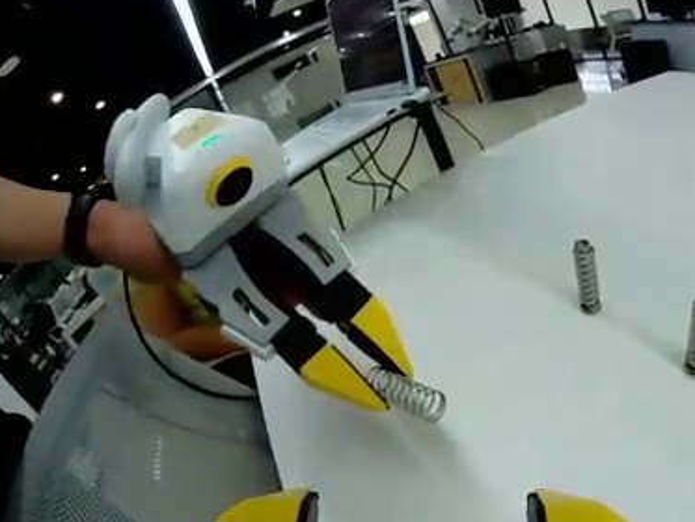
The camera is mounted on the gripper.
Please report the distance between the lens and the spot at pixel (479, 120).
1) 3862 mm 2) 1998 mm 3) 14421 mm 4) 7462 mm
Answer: 1
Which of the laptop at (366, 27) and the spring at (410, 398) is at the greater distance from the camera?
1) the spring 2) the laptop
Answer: 2
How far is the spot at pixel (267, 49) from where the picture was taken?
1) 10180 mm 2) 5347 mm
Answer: 2
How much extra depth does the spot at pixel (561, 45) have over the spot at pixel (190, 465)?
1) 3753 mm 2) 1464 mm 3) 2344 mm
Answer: 1
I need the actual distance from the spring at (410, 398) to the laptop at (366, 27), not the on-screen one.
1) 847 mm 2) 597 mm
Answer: 2
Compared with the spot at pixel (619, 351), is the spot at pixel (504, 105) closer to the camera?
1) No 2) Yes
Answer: 1
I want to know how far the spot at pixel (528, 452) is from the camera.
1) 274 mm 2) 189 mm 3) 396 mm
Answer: 2
